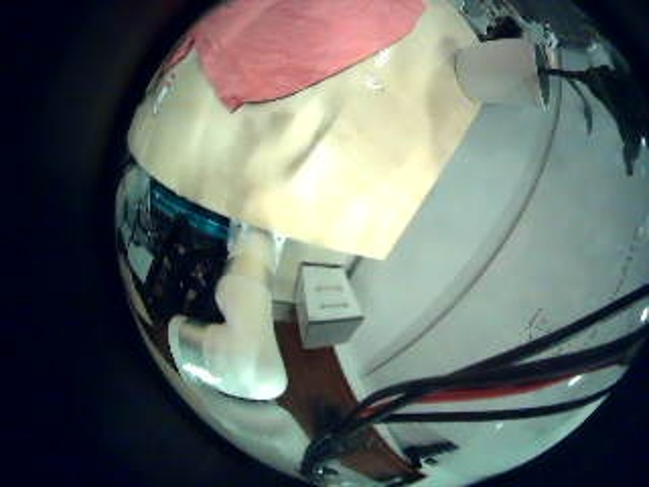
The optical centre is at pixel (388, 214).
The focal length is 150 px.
<question>Going by depth from the camera, is point (321, 116) the nearer one relative to point (400, 307)?</question>
<answer>Yes.</answer>
<question>Can you tell how far point (495, 173) is from the camera?</question>
<answer>70.0 centimeters.</answer>
<question>depth of point (414, 305)</question>
<answer>82.2 centimeters.</answer>
<question>Would you say point (501, 224) or point (447, 212) is farther from the camera?</question>
<answer>Point (447, 212).</answer>
<question>Quick sanity check: point (522, 270) more than 20 centimeters out from the camera?</question>
<answer>Yes.</answer>
<question>distance from point (414, 305) to point (400, 307)?</question>
<answer>11.7 centimeters.</answer>
